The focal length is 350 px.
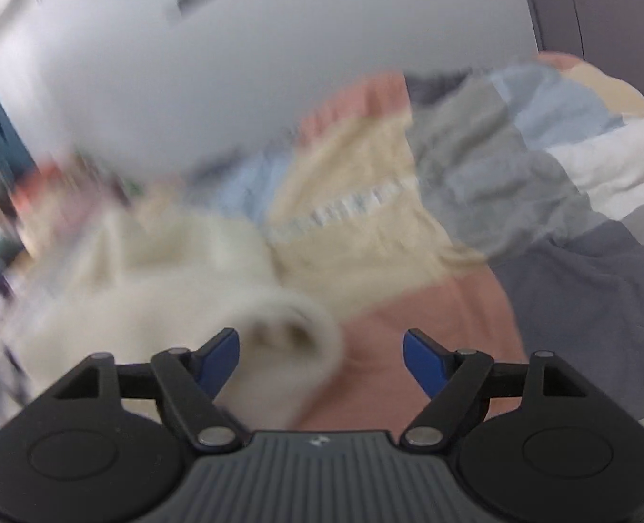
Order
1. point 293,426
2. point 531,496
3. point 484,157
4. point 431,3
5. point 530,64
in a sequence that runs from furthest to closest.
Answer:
1. point 431,3
2. point 530,64
3. point 484,157
4. point 293,426
5. point 531,496

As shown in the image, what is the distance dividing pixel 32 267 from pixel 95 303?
1.109 m

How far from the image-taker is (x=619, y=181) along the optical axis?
0.258 meters

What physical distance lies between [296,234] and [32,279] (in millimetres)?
1048

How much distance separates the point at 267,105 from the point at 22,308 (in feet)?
4.591

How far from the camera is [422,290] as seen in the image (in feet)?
0.936

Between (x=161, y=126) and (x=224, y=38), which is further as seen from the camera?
(x=161, y=126)

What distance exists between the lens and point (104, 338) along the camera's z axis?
0.272m

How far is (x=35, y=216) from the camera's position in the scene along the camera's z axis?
1.551 meters

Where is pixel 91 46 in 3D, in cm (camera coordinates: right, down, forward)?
(-126.3, -115.9, 136.4)

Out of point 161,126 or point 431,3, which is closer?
point 431,3

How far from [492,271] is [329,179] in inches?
11.73

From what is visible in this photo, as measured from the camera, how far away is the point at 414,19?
1.292m

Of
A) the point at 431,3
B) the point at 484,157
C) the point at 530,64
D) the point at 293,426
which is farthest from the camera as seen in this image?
the point at 431,3

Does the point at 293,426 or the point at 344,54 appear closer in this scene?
the point at 293,426

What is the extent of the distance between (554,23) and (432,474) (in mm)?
1758

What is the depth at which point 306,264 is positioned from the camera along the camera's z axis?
14.87 inches

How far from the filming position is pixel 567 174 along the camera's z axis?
0.963 feet

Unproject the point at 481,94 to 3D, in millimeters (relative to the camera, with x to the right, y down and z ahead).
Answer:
(247, -254, 463)

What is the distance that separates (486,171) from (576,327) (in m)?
0.210

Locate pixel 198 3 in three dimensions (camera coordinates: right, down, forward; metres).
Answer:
(-0.584, -1.207, 1.267)

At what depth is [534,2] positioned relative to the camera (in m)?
1.093

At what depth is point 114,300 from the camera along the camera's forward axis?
285 millimetres
